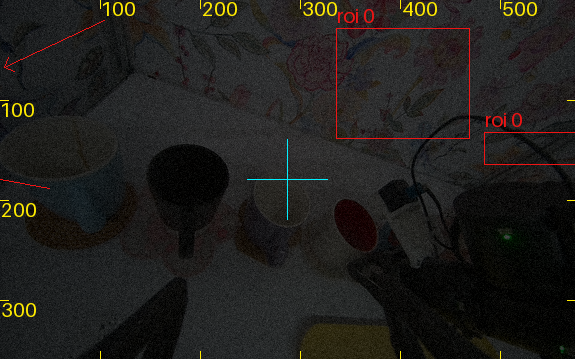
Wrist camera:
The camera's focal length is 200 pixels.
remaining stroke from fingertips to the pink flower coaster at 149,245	14.2 cm
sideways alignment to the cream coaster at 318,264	5.9 cm to the right
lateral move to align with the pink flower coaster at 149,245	17.8 cm to the left
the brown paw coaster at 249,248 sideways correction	5.3 cm to the left
